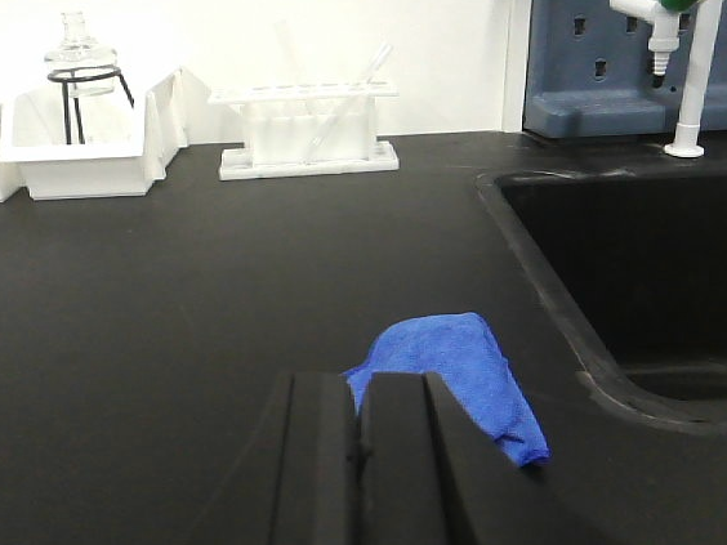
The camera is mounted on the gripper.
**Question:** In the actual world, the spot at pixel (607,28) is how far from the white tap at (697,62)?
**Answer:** 148 mm

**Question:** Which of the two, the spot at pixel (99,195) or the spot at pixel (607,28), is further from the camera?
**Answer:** the spot at pixel (607,28)

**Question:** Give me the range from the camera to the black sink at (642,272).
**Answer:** 772 mm

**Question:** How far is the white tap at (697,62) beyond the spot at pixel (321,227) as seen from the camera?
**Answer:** 95 mm

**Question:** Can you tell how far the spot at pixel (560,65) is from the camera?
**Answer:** 845 mm

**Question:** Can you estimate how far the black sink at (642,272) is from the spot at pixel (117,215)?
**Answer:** 602 mm

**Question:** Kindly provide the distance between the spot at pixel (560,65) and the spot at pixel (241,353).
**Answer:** 630 mm

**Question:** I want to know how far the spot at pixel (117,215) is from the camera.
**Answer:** 667 mm

